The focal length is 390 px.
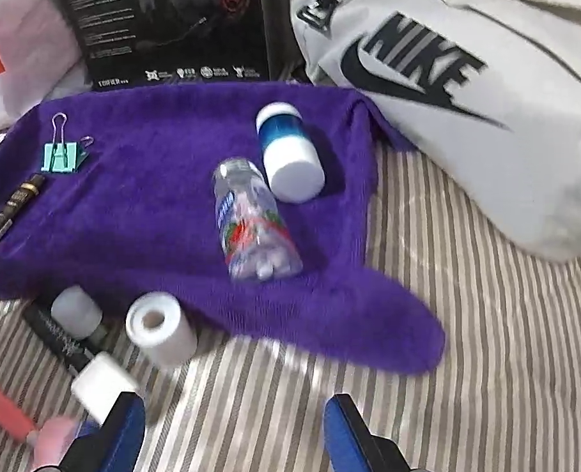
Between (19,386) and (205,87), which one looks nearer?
(19,386)

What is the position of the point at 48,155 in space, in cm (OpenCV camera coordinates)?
(-21.5, -8.2, 30.5)

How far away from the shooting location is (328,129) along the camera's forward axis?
30.3cm

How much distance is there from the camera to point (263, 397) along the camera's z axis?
180 mm

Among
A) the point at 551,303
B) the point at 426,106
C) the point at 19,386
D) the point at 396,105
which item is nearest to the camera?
the point at 19,386

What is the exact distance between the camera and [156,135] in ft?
1.073

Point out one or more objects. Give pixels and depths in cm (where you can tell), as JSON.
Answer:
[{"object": "blue-and-white bottle", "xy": [286, 148], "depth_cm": 24.6}, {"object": "grey Nike bag", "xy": [515, 78], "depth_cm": 18.7}, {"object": "striped bed", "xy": [483, 378], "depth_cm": 18.2}, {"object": "white-capped black tube", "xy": [74, 333], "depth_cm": 18.4}, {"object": "clear candy bottle", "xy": [253, 225]}, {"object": "white tape roll", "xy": [162, 328], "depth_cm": 17.3}]

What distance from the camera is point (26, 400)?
17.4 cm

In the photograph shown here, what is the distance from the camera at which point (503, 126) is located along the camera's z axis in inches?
8.01

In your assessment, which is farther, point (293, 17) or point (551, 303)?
point (293, 17)

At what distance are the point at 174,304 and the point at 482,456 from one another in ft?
0.562

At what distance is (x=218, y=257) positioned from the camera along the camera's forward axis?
0.232 m

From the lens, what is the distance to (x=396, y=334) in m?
0.179

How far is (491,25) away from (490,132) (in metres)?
0.069

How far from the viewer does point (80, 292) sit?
18.6 cm

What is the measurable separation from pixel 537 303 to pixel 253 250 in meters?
0.181

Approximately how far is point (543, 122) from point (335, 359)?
176 mm

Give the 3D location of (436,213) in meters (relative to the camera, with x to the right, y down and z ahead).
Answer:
(0.101, -0.018, 0.261)
